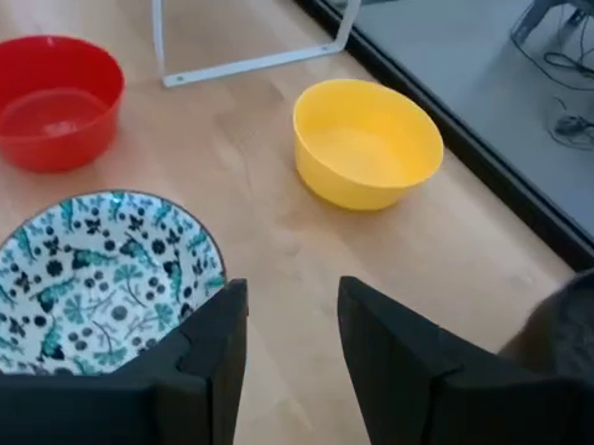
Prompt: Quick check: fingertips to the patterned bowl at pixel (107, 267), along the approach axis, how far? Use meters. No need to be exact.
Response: Approximately 0.13 meters.

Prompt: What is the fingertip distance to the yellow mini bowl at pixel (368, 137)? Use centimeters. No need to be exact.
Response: About 29 centimeters straight-line.

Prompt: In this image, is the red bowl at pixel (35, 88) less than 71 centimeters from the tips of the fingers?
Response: yes

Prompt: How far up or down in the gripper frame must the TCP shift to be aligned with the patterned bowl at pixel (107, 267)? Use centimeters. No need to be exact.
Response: The gripper should go 6 centimeters down.

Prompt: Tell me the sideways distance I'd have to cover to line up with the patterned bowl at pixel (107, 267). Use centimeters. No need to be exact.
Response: It's 10 centimeters to the left.

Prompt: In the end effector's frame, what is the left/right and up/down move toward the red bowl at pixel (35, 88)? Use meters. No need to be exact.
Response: Shift 0.19 meters to the left and 0.05 meters up.

